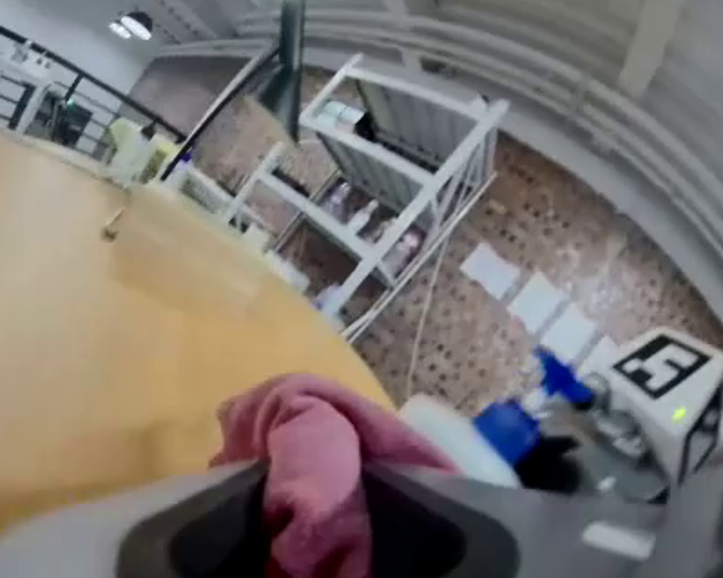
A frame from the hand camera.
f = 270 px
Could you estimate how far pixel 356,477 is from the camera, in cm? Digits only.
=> 8
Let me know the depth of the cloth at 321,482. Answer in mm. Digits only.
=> 72
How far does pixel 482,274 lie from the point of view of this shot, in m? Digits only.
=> 1.60
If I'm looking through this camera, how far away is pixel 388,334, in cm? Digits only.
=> 167
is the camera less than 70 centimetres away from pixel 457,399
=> nope
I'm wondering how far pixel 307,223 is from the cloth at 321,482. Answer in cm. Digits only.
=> 205
